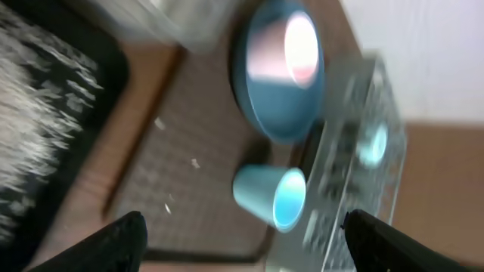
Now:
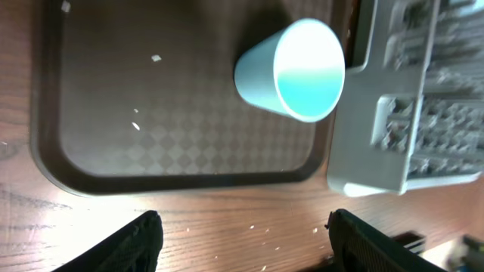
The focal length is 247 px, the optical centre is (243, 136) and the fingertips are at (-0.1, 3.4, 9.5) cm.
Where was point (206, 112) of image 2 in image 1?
[210, 203]
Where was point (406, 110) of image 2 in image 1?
[329, 223]
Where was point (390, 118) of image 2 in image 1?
[319, 227]
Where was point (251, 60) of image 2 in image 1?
[250, 176]
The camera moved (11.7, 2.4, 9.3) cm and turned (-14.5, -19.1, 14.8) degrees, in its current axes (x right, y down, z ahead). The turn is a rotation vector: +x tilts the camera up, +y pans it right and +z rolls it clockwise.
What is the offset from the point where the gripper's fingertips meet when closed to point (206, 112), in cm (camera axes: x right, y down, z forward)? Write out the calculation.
In image 1: (210, 203)
Lens distortion: small
Without the rotation = (210, 203) rotated by (14.5, 19.1, -14.8) degrees = (302, 135)
Shift in x = 302 - 206 = 96 px
Pixels from centre = 302 - 243 = 59 px
Depth = (focal length · move right - pixels from centre · move ahead) / shift = (247 · 11.7 - 59 · 9.3) / 96 = (2889.9 - 548.7) / 96 = 2341.2 / 96 = 24.4 cm
Right of the camera = (x - centre x) · depth / focal length = (206 - 243) · 24.4 / 247 = -3.7 cm
Down from the camera = (y - centre y) · depth / focal length = (112 - 136) · 24.4 / 247 = -2.4 cm
From the fingertips = (right, down, depth) - fingertips = (-3.7, -2.4, 24.4) - (-0.1, 3.4, 9.5) = (-3.6, -5.8, 14.9) cm
Between the fingers? no
